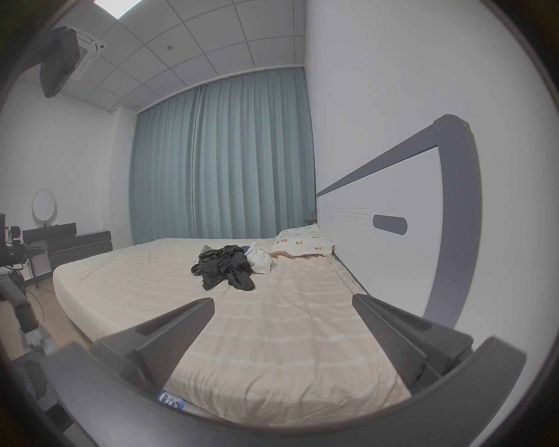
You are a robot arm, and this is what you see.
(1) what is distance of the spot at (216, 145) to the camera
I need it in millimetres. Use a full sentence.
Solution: Measured from the camera, the spot at (216, 145) is 1901 mm away.
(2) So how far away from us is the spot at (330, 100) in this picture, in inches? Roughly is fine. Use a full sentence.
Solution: From the lens, the spot at (330, 100) is about 30 in away.
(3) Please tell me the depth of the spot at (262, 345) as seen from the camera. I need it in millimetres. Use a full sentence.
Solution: The spot at (262, 345) sits 299 mm from the camera.
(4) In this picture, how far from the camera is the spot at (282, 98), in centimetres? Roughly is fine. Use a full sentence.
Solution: Measured from the camera, the spot at (282, 98) is 175 cm away.
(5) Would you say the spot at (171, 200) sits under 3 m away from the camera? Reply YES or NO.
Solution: YES
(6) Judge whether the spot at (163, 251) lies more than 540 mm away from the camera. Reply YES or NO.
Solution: YES
